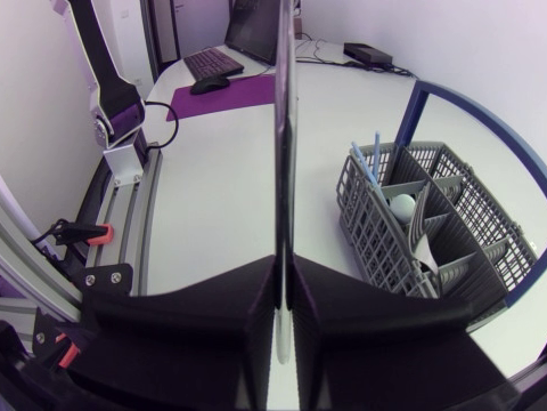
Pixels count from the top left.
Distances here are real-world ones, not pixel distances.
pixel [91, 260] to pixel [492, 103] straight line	99 centimetres
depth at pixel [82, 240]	28 centimetres
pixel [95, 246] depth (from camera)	29 centimetres
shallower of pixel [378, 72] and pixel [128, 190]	Pixel [128, 190]
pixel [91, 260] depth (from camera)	27 centimetres
